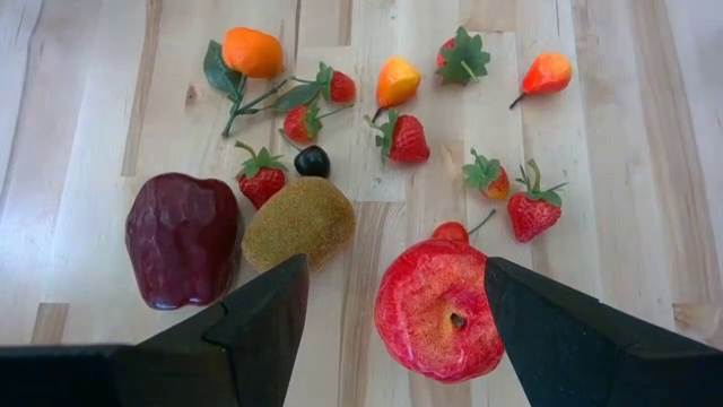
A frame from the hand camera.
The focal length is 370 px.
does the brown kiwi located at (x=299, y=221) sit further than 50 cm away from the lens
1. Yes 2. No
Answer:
2.
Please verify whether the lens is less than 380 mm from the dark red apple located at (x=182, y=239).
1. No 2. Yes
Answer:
2.
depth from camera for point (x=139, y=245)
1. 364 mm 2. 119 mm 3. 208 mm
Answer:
3.
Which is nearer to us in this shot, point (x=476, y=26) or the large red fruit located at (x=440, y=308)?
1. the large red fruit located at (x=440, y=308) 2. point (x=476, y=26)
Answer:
1.
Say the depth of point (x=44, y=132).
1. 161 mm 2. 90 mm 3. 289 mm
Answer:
3.
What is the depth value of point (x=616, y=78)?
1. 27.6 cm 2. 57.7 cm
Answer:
1.
